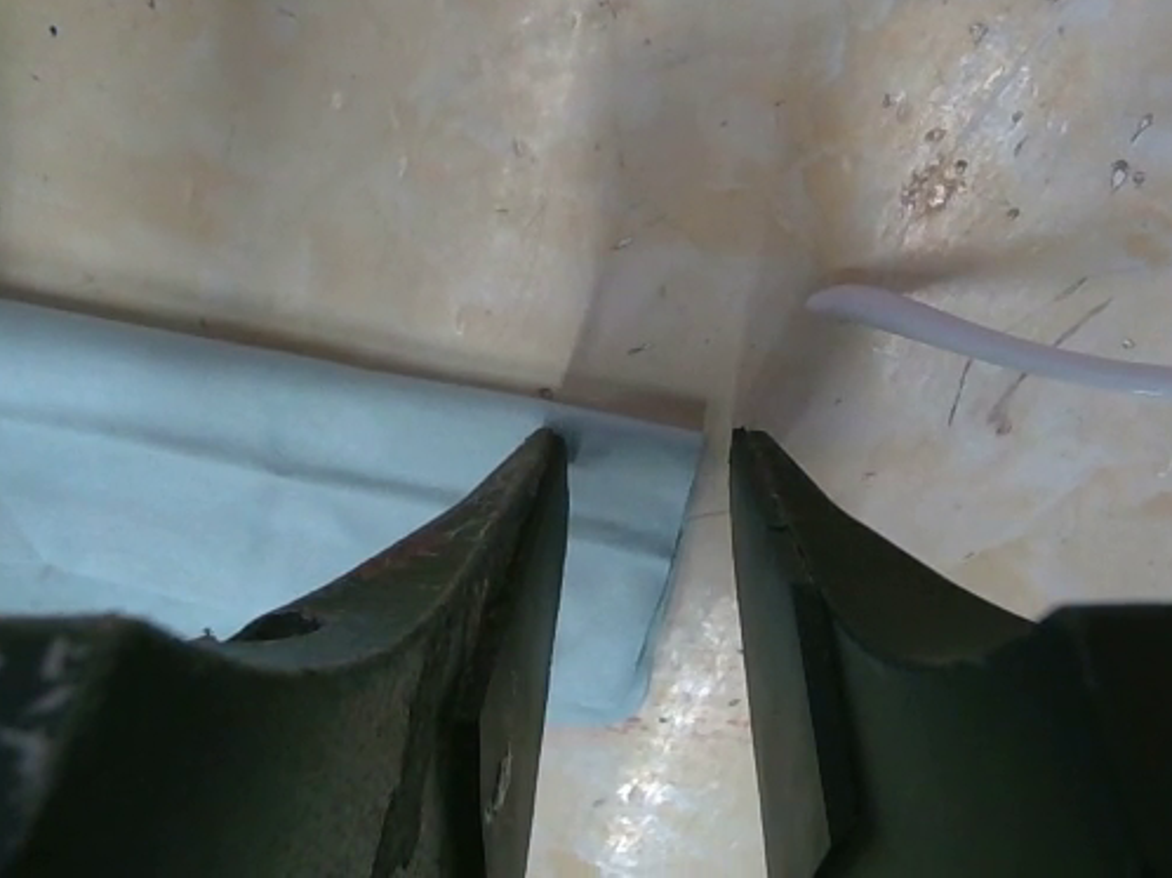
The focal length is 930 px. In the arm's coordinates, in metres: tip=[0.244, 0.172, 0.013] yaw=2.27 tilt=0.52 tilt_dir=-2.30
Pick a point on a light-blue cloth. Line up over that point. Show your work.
Light-blue cloth: pixel (170, 479)
Spot straight below the gripper: (653, 438)
Gap right in the image ~ -0.086 m
Gap up in the image ~ -0.012 m
Image right, in the arm's axes = (cos(yaw), sin(yaw)) = (cos(2.27), sin(2.27)) = (-0.644, 0.765)
Image up, in the arm's axes = (-sin(yaw), cos(yaw)) = (-0.765, -0.644)
Move = gap right * image right + gap up * image up = -0.086 * (-0.644, 0.765) + (-0.012) * (-0.765, -0.644) = (0.065, -0.058) m
New position = tip + move = (0.244, 0.172) + (0.065, -0.058) = (0.309, 0.114) m
Distance to move = sqrt(0.065**2 + (-0.058)**2) = 0.087 m
Lined up already (within 0.02 m)? 0.087 >= 0.02, so no
